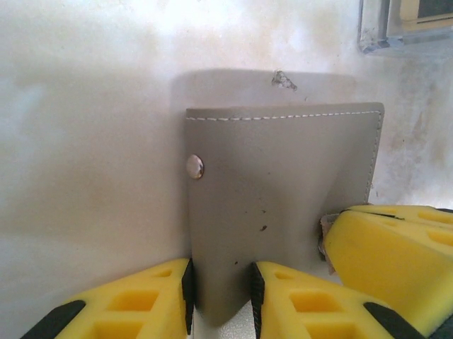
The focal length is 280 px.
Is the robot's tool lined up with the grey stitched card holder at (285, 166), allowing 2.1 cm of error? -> no
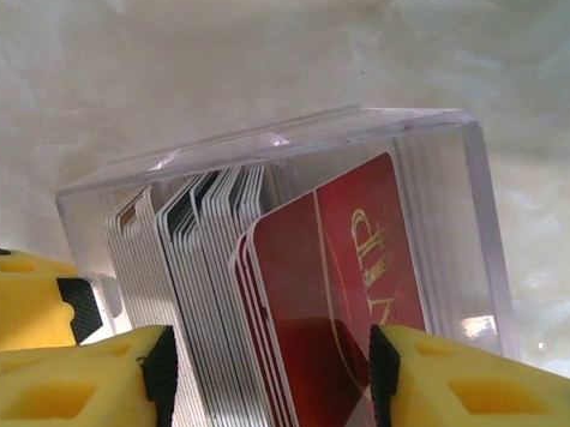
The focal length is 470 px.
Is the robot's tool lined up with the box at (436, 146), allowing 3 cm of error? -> no
